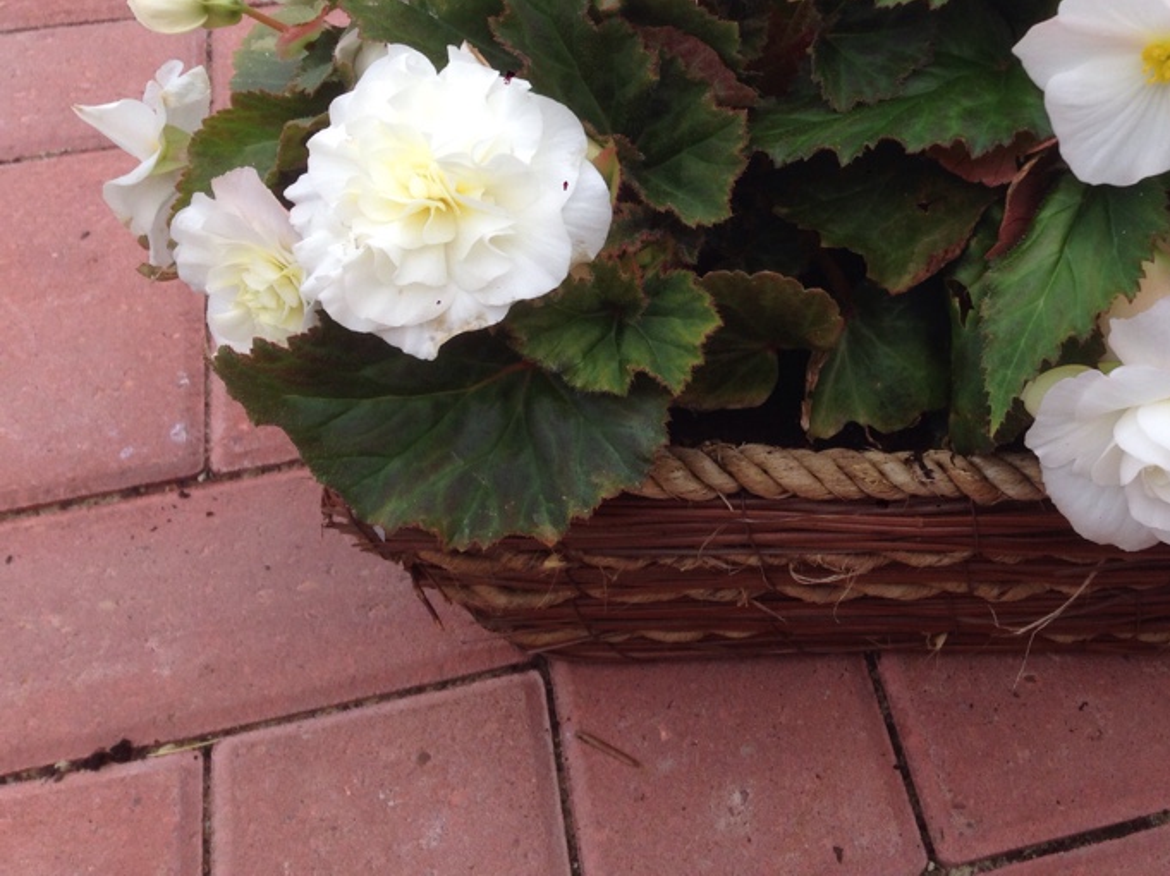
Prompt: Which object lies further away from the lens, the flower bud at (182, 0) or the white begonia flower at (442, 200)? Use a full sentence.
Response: Between the white begonia flower at (442, 200) and the flower bud at (182, 0), the one that lies farther from the camera is the flower bud.

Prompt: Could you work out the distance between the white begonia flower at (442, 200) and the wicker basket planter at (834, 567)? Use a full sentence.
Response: The vector from the white begonia flower at (442, 200) to the wicker basket planter at (834, 567) has a length of 23 cm.

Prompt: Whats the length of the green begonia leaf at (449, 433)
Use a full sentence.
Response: The object referred to as the green begonia leaf at (449, 433) is roughly 14 cm long.

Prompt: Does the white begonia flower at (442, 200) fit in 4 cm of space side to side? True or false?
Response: False.

